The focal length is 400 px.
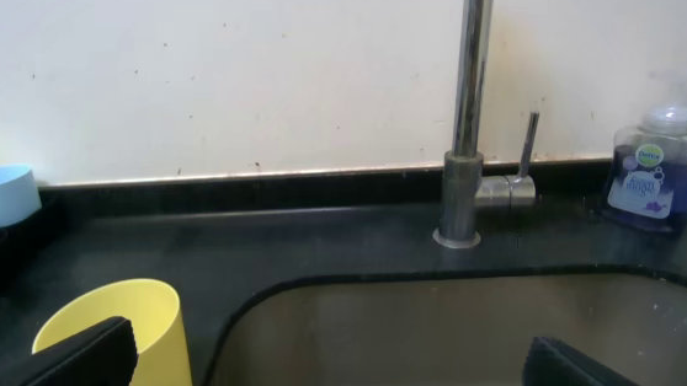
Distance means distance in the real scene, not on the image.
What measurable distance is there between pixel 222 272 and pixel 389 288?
15.7cm

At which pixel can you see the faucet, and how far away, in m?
[469,106], 0.364 m

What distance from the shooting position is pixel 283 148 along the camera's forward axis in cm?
51.6

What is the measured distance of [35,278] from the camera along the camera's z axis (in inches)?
15.10

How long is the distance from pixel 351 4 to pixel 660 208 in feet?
1.209

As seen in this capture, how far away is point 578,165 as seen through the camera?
47.6 centimetres

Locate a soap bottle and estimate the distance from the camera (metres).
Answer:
(660, 167), 0.363 metres

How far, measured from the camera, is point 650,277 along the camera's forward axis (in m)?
0.320

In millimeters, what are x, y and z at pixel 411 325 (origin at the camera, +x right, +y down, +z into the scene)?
(52, 101, 303)

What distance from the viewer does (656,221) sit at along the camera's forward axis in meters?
0.385

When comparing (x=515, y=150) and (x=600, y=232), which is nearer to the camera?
(x=600, y=232)

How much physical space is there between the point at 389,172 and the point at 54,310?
1.203 ft

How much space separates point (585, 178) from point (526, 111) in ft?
0.344

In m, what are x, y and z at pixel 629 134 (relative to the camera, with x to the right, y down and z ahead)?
(0.274, -0.056, 0.393)

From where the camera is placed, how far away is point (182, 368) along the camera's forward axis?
24.0cm

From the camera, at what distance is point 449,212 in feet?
1.252

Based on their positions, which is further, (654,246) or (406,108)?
(406,108)

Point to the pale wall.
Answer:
(246, 69)

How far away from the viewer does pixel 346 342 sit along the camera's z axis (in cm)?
29.6
